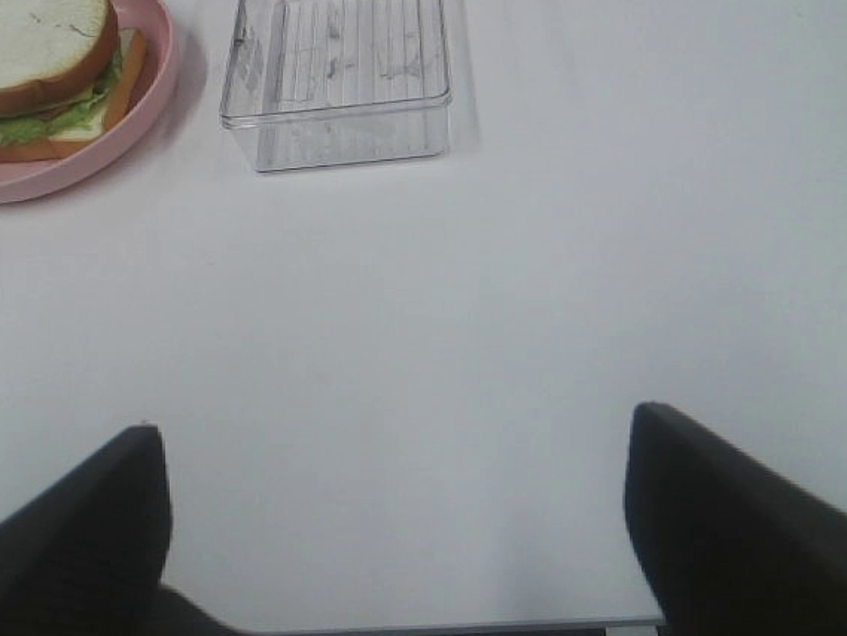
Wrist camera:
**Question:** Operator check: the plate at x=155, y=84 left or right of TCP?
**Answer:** Easy: left.

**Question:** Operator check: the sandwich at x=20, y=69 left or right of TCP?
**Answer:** Easy: left.

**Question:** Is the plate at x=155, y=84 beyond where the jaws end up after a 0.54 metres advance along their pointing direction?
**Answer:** no

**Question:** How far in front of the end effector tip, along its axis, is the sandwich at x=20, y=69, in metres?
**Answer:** Around 0.376 metres to go.

